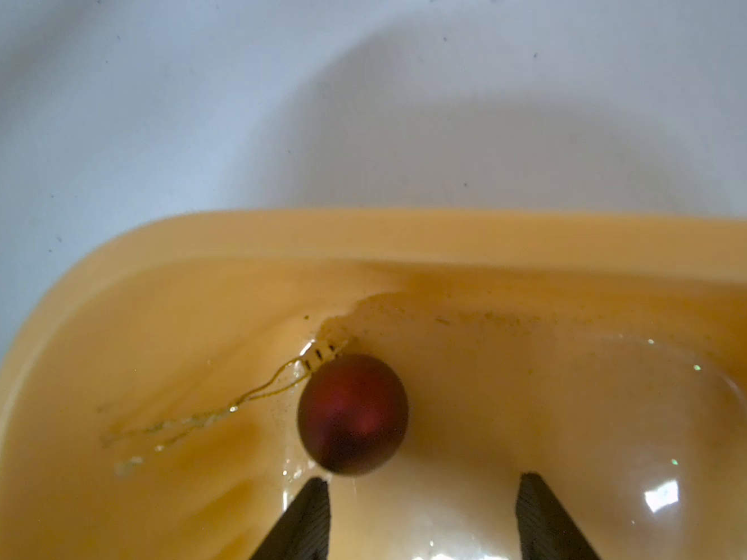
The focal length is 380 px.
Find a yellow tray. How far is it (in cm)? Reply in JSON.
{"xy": [707, 370], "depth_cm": 9.0}
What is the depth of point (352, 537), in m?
0.12
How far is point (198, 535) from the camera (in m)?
0.10
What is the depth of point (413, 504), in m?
0.11
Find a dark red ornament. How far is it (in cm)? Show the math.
Location: (352, 405)
Opposite edges: (298, 414), (407, 414)
Size in pixels = 407 − 298 = 109 px
Real size ≈ 3.0 cm
Distance from the camera = focal length × real size / size in pixels = 380 × 3.0 / 109 = 10.5 cm
